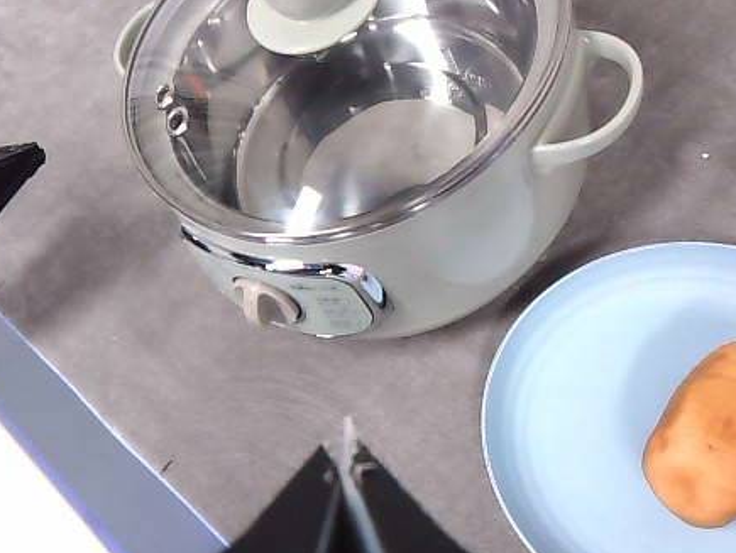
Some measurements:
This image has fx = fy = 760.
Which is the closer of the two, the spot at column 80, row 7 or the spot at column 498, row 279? The spot at column 498, row 279
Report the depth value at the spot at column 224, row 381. 487 millimetres
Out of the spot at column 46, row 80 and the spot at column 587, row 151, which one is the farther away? The spot at column 46, row 80
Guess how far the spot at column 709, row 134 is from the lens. 471 millimetres
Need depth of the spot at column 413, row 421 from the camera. 439 millimetres
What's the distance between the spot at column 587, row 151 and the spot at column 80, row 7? 542 millimetres
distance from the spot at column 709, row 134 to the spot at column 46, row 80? 534 millimetres
